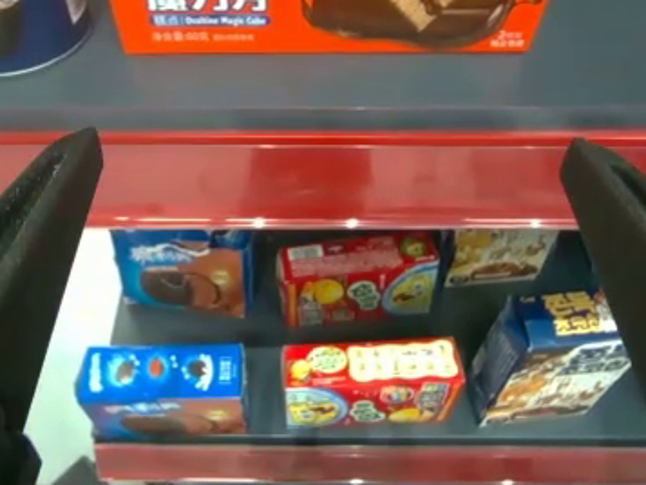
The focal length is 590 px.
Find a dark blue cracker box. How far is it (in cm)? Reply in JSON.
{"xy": [158, 391], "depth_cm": 48.2}
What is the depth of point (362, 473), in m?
0.543
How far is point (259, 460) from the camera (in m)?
0.530
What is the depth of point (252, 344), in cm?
60.2
